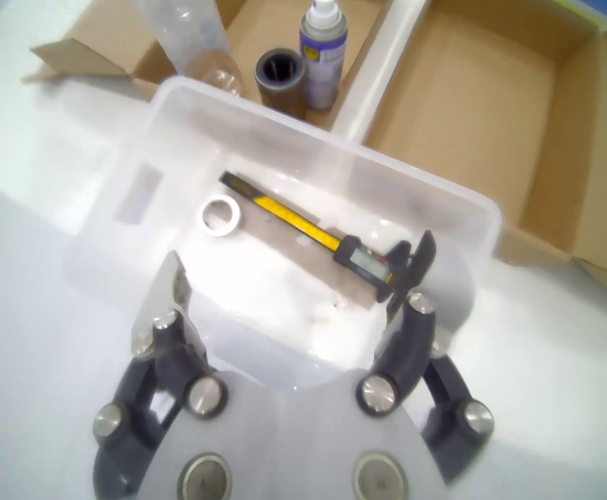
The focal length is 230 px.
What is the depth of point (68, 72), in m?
0.284
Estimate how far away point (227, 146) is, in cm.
27.9
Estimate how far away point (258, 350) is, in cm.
24.9
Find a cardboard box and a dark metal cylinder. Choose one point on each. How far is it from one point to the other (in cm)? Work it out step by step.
Cardboard box: pixel (494, 101), depth ≈ 27.3 cm
Dark metal cylinder: pixel (281, 68), depth ≈ 22.8 cm
Offset in the image plane ≈ 27.3 cm
Depth offset = 27.3 − 22.8 = 4.5 cm
Straight-line distance = √(offset in the image plane² + depth offset²) = √(27.3² + 4.5²) = 27.7 cm
